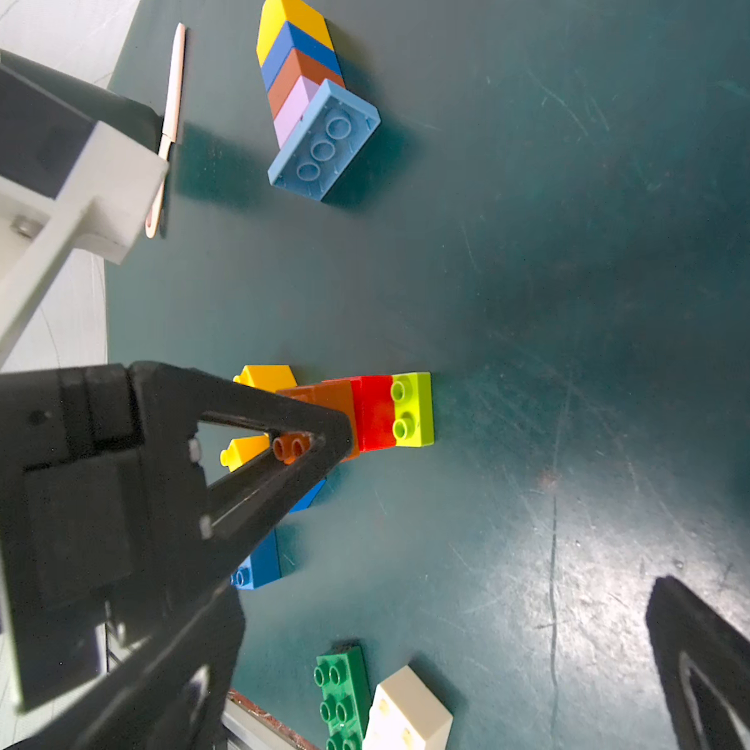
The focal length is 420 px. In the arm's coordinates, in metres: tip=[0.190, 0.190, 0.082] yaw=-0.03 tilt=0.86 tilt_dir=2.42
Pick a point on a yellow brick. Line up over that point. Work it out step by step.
Yellow brick: pixel (411, 386)
Going straight down, the gripper lands at: (575, 530)
Gap right in the image ~ -0.074 m
Gap up in the image ~ 0.048 m
Image right, in the arm's axes = (cos(yaw), sin(yaw)) = (cos(-0.03), sin(-0.03)) = (1.000, -0.030)
Image up, in the arm's axes = (-sin(yaw), cos(yaw)) = (0.030, 1.000)
Move = gap right * image right + gap up * image up = -0.074 * (1.000, -0.030) + 0.048 * (0.030, 1.000) = (-0.073, 0.050) m
Goal = tip + move = (0.190, 0.190) + (-0.073, 0.050) = (0.117, 0.240) m
Length of the move = sqrt((-0.073)**2 + 0.050**2) = 0.088 m
Lined up to begin with (within 0.02 m)? 0.088 >= 0.02, so no
